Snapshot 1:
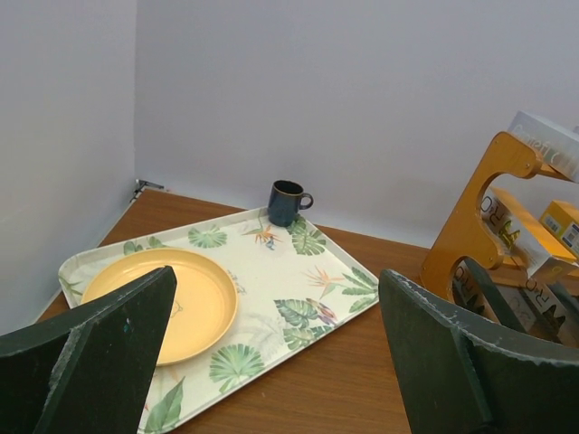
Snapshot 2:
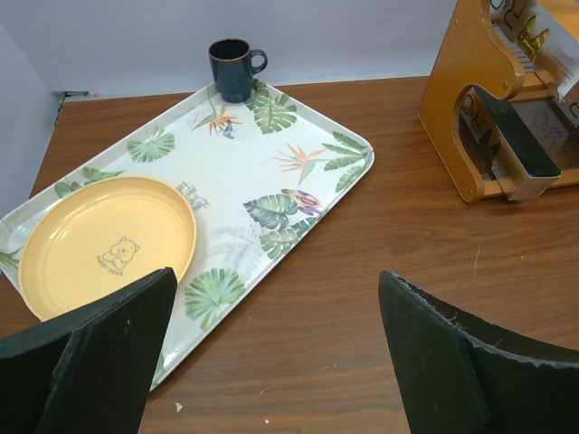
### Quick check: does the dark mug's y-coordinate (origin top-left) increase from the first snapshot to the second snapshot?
no

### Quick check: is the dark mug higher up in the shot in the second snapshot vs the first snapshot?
yes

